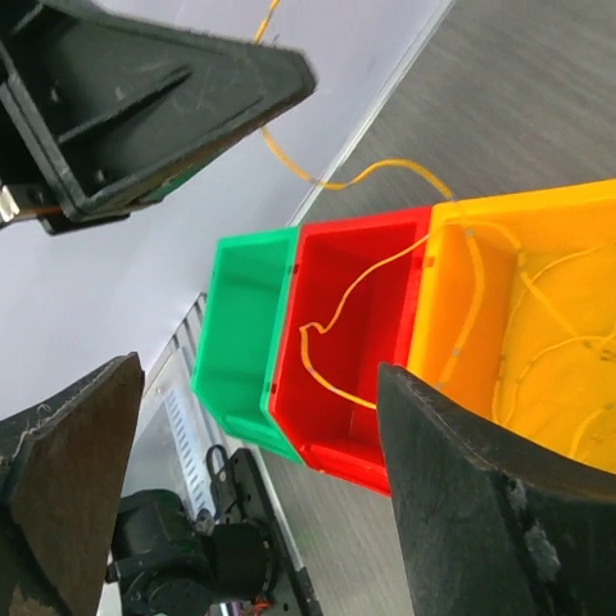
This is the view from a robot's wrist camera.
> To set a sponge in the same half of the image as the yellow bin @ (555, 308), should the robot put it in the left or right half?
Right.
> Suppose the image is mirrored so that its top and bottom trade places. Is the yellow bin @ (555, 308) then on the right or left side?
Right.
